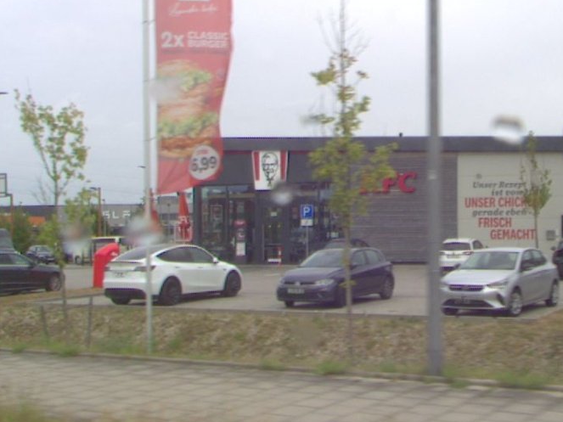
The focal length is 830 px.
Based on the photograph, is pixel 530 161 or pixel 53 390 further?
pixel 530 161

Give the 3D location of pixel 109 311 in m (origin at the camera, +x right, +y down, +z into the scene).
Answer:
(-4.44, 2.54, 22.32)

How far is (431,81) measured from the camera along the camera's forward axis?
27.1 feet

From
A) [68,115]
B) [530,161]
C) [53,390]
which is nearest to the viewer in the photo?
[53,390]

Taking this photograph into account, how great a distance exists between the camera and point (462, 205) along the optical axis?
40.2 m

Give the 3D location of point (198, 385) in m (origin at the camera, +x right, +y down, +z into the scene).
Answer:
(-0.84, 1.74, 8.66)

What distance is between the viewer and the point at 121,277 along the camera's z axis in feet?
74.8

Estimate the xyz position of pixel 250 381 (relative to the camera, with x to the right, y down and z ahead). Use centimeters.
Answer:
(-31, 172, 873)

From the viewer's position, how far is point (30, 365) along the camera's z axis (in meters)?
10.5

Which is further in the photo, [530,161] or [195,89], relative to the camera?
[530,161]

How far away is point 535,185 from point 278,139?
47.1ft

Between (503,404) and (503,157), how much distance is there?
112 feet

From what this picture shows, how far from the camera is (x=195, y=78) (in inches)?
592

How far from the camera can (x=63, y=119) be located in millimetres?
17947

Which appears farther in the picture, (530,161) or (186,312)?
(530,161)

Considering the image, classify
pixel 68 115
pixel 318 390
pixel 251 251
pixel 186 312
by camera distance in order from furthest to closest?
pixel 251 251 → pixel 186 312 → pixel 68 115 → pixel 318 390

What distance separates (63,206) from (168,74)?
3891 millimetres

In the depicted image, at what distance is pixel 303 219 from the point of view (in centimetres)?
4167

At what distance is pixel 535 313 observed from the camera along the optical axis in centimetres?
1844

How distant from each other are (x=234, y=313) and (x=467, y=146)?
22623 mm

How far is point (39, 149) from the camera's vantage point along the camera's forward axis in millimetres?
17751

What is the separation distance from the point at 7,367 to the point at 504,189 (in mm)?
32412

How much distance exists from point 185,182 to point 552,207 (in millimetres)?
27571
